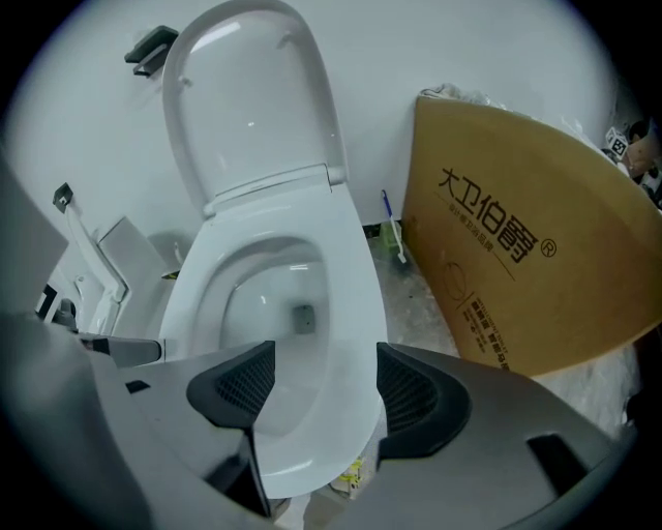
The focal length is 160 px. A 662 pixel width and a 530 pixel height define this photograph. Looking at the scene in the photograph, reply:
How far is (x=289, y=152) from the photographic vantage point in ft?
0.99

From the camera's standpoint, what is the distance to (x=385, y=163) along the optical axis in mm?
524

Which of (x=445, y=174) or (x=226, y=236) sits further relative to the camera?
(x=445, y=174)

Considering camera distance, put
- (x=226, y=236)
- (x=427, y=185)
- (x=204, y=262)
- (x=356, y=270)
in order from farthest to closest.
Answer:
(x=427, y=185) → (x=226, y=236) → (x=204, y=262) → (x=356, y=270)

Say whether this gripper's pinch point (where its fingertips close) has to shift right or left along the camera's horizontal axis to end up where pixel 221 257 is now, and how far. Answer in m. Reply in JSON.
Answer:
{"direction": "left", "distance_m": 0.200}

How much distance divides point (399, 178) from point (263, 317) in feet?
2.34

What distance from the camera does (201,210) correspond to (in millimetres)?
321

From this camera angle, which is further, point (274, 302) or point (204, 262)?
point (274, 302)

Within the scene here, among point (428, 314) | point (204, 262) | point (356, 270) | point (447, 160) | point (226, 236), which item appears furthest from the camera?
point (428, 314)

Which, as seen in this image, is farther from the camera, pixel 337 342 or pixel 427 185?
pixel 427 185

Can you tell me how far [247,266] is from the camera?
345 millimetres

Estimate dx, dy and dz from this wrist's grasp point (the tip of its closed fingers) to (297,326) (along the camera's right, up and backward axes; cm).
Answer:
(-8.6, -12.1, -32.6)

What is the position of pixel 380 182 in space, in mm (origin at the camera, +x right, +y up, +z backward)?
(209, 346, -587)

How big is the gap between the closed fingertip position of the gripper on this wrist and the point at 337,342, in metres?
0.06

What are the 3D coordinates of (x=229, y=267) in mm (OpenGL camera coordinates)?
(-211, -3, -297)

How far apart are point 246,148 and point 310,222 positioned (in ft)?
0.82

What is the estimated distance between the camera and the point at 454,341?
0.43 metres

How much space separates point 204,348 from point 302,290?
266 mm

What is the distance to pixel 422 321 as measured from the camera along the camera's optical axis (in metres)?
0.50

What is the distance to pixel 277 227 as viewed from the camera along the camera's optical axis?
278 mm

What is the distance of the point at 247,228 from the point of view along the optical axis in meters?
0.29

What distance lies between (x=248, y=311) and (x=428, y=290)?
0.64 meters

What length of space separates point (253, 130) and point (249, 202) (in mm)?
164

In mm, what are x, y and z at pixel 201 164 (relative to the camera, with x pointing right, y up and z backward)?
(-314, 250, -278)

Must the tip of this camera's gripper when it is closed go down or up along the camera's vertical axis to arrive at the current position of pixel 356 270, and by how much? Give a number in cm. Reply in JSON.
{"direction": "up", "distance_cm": 4.8}

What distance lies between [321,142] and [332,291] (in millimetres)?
322

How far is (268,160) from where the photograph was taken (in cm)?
30.9
